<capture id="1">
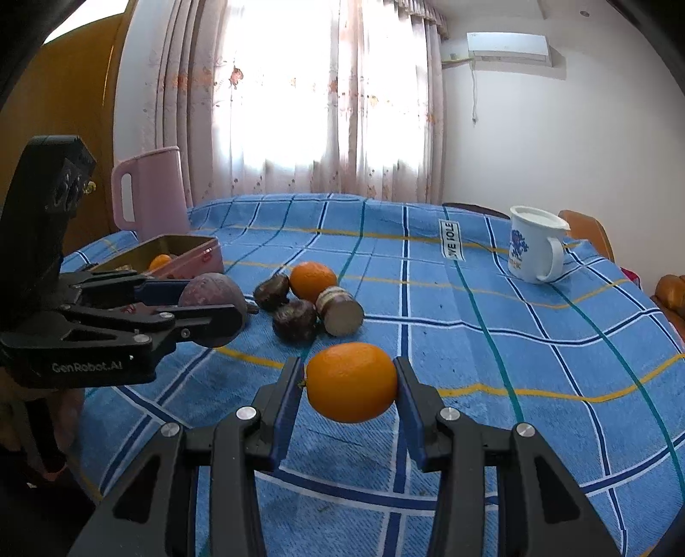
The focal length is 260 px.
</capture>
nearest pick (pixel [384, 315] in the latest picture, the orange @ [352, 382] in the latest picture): the orange @ [352, 382] in the latest picture
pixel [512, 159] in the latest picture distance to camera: 176.8cm
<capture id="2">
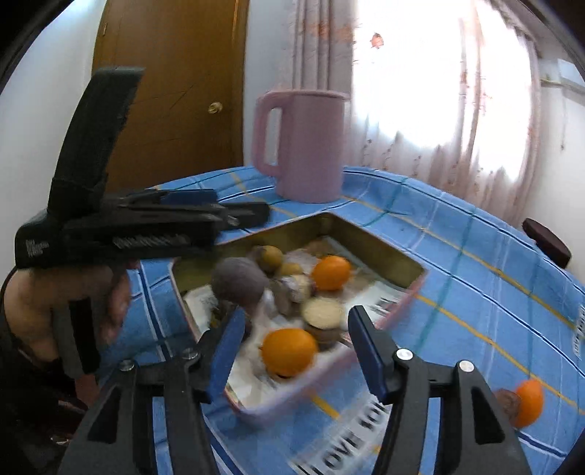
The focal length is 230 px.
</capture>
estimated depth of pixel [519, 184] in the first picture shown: 181.6cm
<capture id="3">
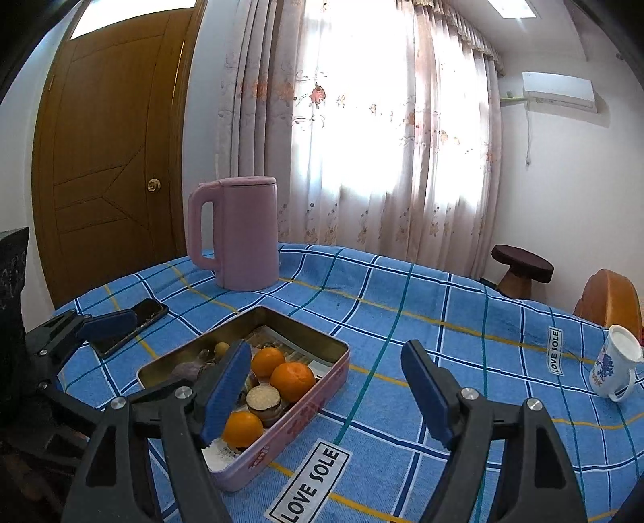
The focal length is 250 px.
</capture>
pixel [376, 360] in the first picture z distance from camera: 10.1cm
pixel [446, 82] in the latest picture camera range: 119.2cm
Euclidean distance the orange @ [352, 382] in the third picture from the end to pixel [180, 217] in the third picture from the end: 59.1cm
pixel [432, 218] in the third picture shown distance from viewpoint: 157.7cm
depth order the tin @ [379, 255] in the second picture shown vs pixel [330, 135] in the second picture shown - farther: pixel [330, 135] in the second picture shown
